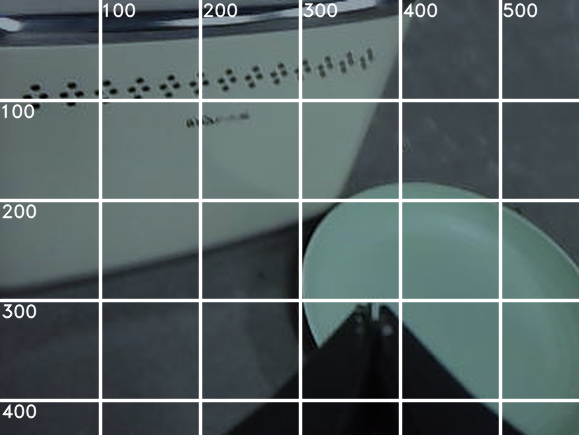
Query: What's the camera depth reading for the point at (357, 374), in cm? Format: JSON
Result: {"estimate_cm": 10.5}
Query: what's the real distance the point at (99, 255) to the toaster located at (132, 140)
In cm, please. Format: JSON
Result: {"estimate_cm": 8.5}
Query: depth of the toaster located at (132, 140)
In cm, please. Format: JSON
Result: {"estimate_cm": 34.5}
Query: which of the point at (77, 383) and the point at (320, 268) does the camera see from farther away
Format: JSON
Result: {"estimate": "point at (320, 268)"}
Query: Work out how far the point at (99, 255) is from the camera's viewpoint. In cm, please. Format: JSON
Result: {"estimate_cm": 40.4}
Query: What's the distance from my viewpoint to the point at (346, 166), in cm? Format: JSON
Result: {"estimate_cm": 46.0}
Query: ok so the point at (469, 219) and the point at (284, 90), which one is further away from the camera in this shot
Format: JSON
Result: {"estimate": "point at (469, 219)"}
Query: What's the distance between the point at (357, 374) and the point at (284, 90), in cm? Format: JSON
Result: {"estimate_cm": 27.3}
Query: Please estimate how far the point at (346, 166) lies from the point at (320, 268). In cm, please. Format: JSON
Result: {"estimate_cm": 6.6}
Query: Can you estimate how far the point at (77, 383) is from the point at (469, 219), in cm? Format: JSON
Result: {"estimate_cm": 27.4}
